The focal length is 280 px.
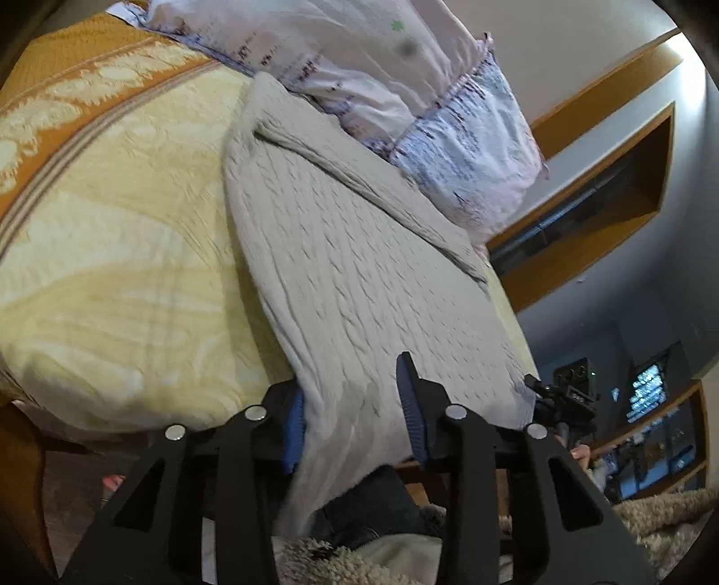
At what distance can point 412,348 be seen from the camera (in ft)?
0.606

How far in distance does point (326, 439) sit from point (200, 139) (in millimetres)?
186

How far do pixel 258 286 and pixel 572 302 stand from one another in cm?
237.6

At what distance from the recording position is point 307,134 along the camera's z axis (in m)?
0.241

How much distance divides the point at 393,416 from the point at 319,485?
59 mm

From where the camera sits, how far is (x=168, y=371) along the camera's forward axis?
0.245 ft

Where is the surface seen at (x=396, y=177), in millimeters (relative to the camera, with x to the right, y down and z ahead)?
(64, -193, 429)

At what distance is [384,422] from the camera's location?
0.417 ft

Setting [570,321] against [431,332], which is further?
[570,321]

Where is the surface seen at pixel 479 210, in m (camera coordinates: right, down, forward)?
(0.276, -0.191, 0.567)

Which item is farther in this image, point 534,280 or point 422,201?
point 534,280

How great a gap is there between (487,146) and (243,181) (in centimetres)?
54.5

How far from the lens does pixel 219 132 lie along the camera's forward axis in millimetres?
156

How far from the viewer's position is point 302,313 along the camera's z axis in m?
0.123

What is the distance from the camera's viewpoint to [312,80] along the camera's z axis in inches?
12.20

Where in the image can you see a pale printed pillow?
[405,67]

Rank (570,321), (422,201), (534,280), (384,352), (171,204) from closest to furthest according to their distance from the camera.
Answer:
(171,204) → (384,352) → (422,201) → (534,280) → (570,321)

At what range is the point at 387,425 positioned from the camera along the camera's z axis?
12.8 cm

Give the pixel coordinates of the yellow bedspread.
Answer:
[117, 252]
